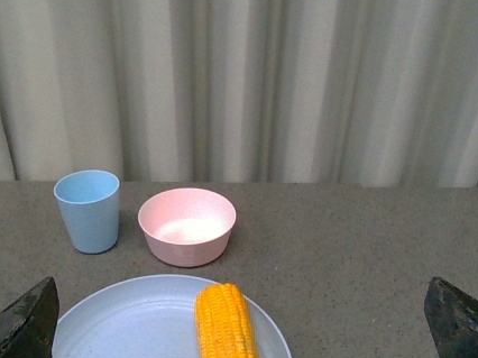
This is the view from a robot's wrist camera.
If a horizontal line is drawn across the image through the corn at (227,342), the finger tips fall above it.
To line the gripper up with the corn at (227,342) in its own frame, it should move 1.6 cm to the right and 22.4 cm down.
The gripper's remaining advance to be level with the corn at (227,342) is 17.9 cm.
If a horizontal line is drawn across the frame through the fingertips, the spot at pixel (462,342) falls below it.
